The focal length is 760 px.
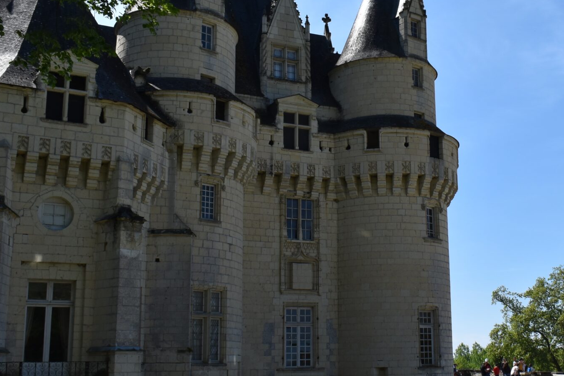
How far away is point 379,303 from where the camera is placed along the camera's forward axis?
2772 centimetres

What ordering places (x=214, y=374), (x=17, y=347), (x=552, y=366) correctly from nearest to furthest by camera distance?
(x=17, y=347) < (x=214, y=374) < (x=552, y=366)

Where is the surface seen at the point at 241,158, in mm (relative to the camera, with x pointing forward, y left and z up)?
(26374, 1357, 1018)

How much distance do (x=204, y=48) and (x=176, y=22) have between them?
4.20ft

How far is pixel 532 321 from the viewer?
201 ft

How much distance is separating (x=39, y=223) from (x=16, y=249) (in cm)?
89

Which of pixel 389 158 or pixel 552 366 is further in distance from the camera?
pixel 552 366

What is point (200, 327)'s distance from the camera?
24.8 meters

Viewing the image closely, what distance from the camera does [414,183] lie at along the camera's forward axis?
94.3 feet

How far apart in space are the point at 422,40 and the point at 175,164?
1211 cm

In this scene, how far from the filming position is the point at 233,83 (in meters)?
27.8

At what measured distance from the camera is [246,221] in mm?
27926

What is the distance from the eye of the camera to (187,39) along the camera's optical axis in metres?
26.5

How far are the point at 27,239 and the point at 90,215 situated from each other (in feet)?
5.77

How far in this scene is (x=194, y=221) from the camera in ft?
82.5

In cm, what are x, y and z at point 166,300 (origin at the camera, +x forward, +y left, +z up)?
(2361, 347, -344)

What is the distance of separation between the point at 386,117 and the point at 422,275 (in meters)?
6.28

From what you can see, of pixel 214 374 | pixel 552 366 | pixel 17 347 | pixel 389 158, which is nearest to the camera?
pixel 17 347

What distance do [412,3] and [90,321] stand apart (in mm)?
18300

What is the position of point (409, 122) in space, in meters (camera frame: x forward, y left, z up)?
(29.13, -4.96, 2.54)

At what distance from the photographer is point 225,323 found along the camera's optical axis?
988 inches

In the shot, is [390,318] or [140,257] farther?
[390,318]

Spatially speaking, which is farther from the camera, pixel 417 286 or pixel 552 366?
pixel 552 366
